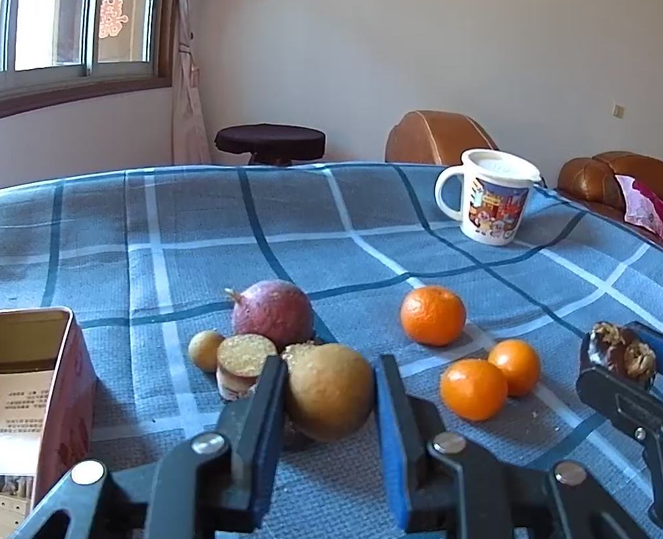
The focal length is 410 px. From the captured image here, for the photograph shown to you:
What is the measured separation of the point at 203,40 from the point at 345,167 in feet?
7.646

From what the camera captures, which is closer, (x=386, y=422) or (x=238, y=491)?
(x=238, y=491)

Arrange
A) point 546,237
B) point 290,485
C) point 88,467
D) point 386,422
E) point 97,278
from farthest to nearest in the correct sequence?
point 546,237 → point 97,278 → point 290,485 → point 386,422 → point 88,467

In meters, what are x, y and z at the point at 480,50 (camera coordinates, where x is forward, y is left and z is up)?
(2.116, -0.928, 1.360)

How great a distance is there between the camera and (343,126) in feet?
7.941

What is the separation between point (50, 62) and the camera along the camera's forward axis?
3.902ft

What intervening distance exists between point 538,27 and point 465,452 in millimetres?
2804

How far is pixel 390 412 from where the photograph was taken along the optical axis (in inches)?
3.62

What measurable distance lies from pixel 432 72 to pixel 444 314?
2379 mm

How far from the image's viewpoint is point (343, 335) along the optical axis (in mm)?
281

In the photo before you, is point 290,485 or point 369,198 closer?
point 290,485

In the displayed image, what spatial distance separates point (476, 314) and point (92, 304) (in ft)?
1.014

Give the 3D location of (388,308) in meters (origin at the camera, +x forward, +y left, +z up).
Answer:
(0.316, -0.045, -0.031)

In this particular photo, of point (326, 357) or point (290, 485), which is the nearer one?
point (326, 357)

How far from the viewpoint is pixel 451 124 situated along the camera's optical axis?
142.7cm

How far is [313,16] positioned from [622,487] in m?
2.594

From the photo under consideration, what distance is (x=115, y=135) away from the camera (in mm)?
1652

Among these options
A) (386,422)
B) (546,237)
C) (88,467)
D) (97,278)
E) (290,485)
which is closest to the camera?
(88,467)

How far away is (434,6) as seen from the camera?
6.643 feet

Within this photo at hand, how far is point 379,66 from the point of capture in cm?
223.2

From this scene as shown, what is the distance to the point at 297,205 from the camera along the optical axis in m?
0.440

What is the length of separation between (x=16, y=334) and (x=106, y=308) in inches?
3.56

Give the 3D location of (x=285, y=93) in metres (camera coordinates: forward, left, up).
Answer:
(2.346, 0.288, 1.105)
